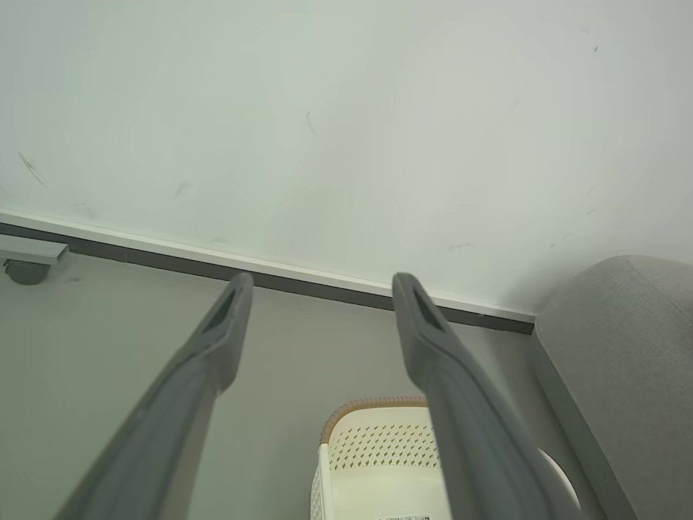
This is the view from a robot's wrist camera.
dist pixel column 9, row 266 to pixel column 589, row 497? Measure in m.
1.083 meters
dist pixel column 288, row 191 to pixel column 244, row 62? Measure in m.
0.219 meters
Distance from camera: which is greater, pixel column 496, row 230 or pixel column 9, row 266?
pixel column 496, row 230
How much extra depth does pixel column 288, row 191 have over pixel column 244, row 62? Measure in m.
0.126 meters
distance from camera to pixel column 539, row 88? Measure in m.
0.603 meters
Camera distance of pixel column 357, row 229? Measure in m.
0.717 meters
